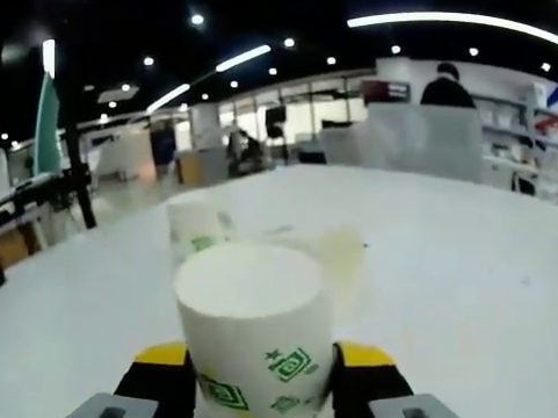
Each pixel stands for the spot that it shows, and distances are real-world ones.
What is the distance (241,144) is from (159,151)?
1.986m

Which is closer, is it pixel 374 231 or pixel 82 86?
pixel 374 231

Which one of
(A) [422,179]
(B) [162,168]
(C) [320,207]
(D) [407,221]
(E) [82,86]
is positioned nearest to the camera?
(D) [407,221]

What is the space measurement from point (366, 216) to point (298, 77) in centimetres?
571.5

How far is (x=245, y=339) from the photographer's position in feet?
0.194

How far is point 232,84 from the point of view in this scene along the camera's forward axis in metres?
5.179

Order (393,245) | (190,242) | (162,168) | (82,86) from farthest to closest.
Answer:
1. (162,168)
2. (82,86)
3. (393,245)
4. (190,242)

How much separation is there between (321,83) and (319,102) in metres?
0.495

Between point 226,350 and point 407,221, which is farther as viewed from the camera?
point 407,221

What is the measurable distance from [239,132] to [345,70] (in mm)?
2859

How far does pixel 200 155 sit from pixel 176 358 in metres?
5.169

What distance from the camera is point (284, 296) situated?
67 mm

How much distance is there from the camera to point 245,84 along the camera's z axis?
5.203 m

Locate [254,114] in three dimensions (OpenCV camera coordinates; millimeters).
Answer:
(-531, -2206, 5396)

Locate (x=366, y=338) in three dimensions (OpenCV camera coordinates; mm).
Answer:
(60, 84, 140)

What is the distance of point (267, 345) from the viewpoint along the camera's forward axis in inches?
2.35

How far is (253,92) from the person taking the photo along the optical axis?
5.262 metres

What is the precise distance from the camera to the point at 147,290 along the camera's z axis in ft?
0.687

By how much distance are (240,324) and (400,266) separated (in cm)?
21.1

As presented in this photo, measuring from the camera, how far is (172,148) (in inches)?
208.88

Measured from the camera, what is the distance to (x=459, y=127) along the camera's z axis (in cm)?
63.3

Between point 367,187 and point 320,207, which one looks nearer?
point 320,207

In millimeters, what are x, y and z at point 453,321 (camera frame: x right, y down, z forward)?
(134, 79, 136)
